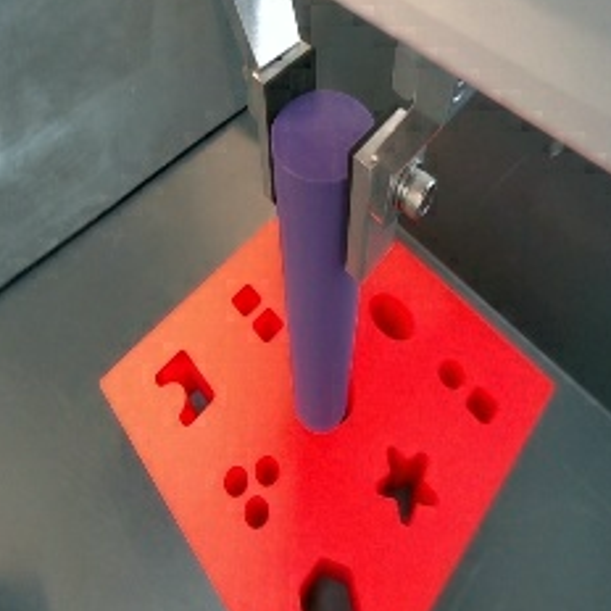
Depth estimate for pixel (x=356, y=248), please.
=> 125 millimeters
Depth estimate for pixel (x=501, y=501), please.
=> 299 millimeters
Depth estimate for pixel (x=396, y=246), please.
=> 339 millimeters
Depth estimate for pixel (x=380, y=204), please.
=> 115 millimeters
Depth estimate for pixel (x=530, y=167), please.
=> 303 millimeters
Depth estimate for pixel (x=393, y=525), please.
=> 246 millimeters
